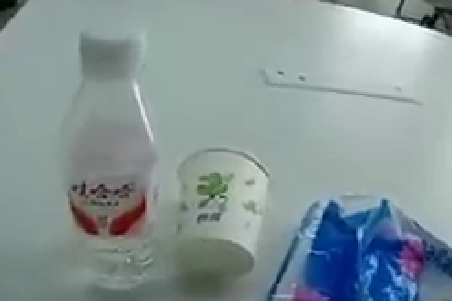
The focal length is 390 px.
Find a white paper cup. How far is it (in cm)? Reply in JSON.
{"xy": [221, 180], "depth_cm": 26.7}
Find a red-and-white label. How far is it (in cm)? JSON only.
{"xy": [111, 206], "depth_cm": 18.8}
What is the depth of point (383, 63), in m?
0.750
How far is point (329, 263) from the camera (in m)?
0.280
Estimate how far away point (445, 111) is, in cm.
65.2
